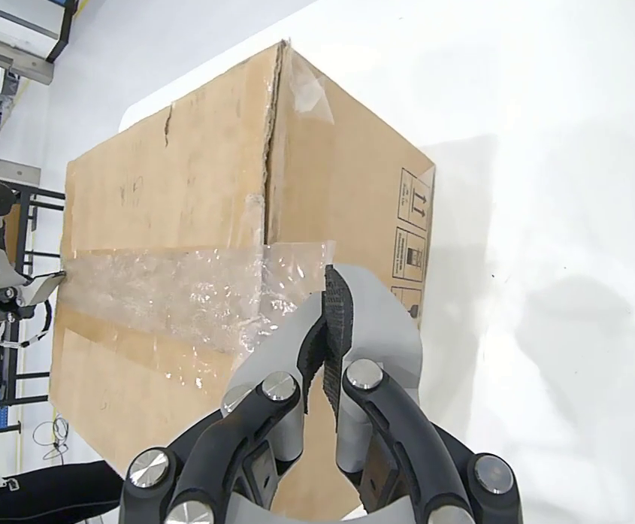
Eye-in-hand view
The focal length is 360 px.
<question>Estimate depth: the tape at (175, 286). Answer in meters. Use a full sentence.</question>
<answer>The tape at (175, 286) sits 0.211 m from the camera.</answer>
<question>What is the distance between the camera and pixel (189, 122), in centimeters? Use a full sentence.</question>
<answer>Pixel (189, 122) sits 20.9 cm from the camera.</answer>
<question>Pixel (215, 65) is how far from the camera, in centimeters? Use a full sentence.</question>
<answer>From the lens, pixel (215, 65) is about 49.2 cm away.</answer>
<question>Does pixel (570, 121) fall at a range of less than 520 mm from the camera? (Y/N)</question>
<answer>Y.</answer>
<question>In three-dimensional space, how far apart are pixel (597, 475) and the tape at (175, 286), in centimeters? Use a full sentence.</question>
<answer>Between pixel (597, 475) and the tape at (175, 286), the distance is 27.0 cm.</answer>
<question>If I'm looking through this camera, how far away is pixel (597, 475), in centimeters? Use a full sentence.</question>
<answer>The depth of pixel (597, 475) is 18.3 cm.</answer>
